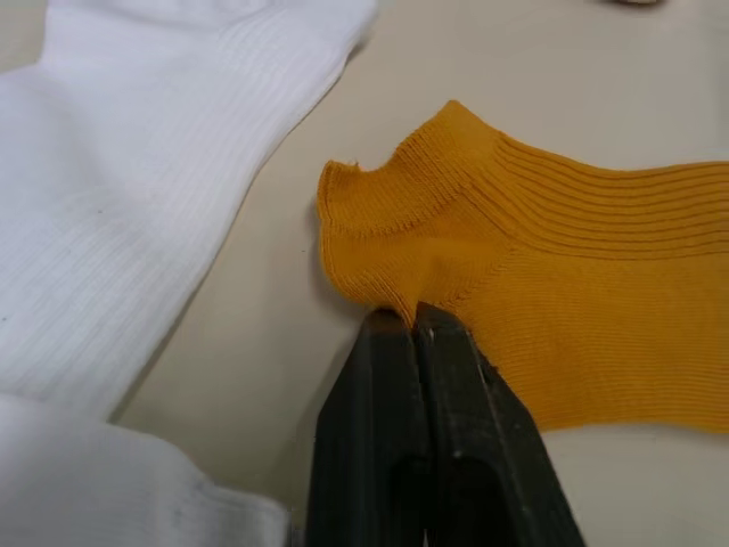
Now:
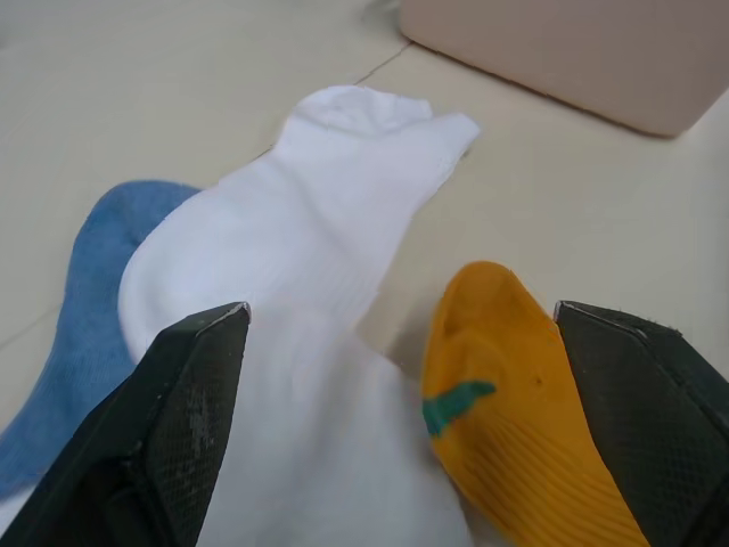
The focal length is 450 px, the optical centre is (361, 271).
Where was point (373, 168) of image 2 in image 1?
[206, 76]
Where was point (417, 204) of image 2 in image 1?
[285, 130]
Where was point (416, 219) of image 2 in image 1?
[284, 155]
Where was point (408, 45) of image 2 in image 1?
out of view
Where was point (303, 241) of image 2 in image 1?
[49, 219]
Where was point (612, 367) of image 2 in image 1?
on the gripper
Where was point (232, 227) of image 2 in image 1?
out of view
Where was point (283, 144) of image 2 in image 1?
[45, 49]
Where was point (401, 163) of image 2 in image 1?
[255, 65]
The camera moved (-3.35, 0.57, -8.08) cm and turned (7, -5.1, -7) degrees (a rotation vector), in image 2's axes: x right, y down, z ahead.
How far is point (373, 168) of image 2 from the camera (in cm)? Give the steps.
Same point in image 1: (206, 76)
Lens distortion: small
Corrected for the turn = (206, 76) rotated by (-7, 5.1, 7) degrees = (275, 128)
Disparity in x = 275 − 373 = -98 px
Pixels from centre = 275 − 361 = -86 px
Depth = (focal length × move right − pixels from centre × move ahead) / disparity = (450 × (-3.35) − (-86) × (-8.08)) / (-98) = (-1507.5 − 694.88) / (-98) = -2202.38 / (-98) = 22.5 cm
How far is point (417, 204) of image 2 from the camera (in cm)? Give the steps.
Same point in image 1: (285, 130)
Lens distortion: small
Corrected for the turn = (285, 130) rotated by (-7, 5.1, 7) degrees = (341, 184)
Disparity in x = 341 − 417 = -76 px
Pixels from centre = 341 − 361 = -20 px
Depth = (focal length × move right − pixels from centre × move ahead) / disparity = (450 × (-3.35) − (-20) × (-8.08)) / (-76) = (-1507.5 − 161.6) / (-76) = -1669.1 / (-76) = 22.0 cm
